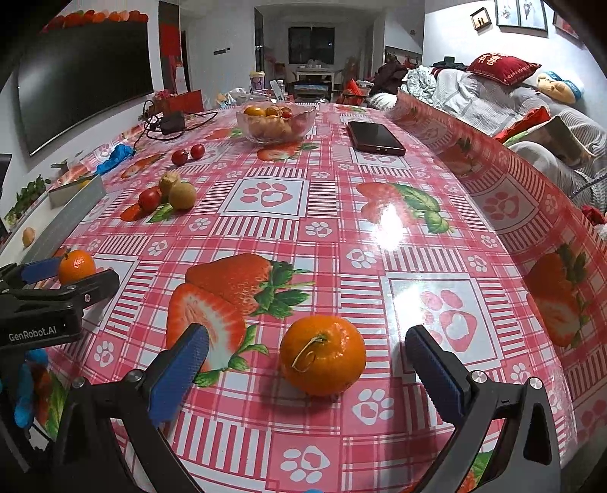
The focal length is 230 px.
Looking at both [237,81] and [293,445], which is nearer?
[293,445]

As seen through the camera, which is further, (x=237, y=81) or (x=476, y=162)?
(x=237, y=81)

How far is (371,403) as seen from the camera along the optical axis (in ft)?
0.289

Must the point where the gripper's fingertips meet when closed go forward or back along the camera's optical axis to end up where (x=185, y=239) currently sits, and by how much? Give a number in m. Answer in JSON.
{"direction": "forward", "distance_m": 0.035}

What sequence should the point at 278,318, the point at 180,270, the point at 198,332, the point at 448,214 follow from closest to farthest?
1. the point at 198,332
2. the point at 278,318
3. the point at 180,270
4. the point at 448,214

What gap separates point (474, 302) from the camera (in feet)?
0.403

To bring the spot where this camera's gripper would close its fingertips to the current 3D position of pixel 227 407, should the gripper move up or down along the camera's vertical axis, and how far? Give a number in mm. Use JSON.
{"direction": "down", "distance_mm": 30}

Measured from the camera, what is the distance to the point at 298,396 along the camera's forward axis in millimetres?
92

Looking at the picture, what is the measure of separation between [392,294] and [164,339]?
13.4 cm

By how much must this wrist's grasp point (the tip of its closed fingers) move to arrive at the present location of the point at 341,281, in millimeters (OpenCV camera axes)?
(20, -24, 9)

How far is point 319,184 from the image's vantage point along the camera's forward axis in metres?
0.222

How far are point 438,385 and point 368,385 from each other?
0.035 m

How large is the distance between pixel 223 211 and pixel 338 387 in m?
0.165

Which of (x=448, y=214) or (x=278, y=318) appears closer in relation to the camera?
(x=278, y=318)

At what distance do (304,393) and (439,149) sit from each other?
0.386 m

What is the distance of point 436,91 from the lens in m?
1.620

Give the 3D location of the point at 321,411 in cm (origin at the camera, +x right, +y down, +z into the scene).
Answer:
(0.7, 6.6, 8.6)

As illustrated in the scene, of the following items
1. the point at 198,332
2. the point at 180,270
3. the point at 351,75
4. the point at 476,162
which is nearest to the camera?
the point at 198,332

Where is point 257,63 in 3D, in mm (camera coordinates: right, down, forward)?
(-935, -3761, 3262)

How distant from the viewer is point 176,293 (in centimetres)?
12.9

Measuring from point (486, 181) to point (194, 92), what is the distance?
10.120 ft

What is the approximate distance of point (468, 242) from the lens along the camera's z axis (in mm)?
163

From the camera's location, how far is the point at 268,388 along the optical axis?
0.094 m

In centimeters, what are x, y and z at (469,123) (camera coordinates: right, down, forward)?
(120.7, -100.7, 119.1)

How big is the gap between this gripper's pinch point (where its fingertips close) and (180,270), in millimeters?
92

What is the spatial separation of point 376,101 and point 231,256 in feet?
8.053

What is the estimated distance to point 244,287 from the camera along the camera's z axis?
13.4cm
